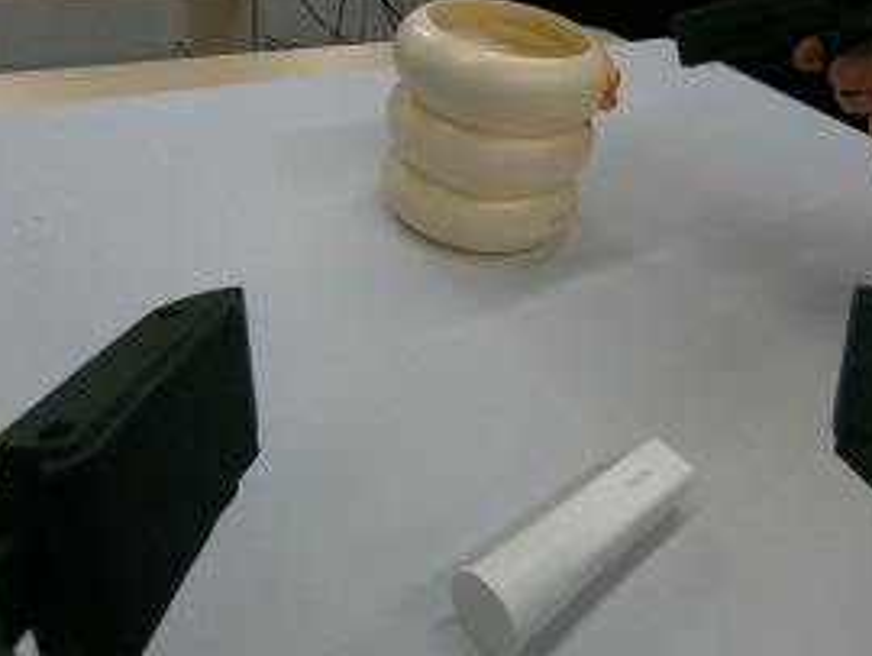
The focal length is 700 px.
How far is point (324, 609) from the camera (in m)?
0.194
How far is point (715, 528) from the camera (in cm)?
24.1
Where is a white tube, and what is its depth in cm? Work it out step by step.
Location: (573, 544)
Endpoints: (543, 514), (598, 573)
Apparent size = sqrt((598 - 543)^2 + (573 - 514)^2) = 81 px
Real size ≈ 2.3 cm
Distance = focal length * real size / apparent size = 700 * 2.3 / 81 = 19.9 cm
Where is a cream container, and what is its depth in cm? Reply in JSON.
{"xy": [495, 124], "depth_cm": 29.8}
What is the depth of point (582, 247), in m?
0.370
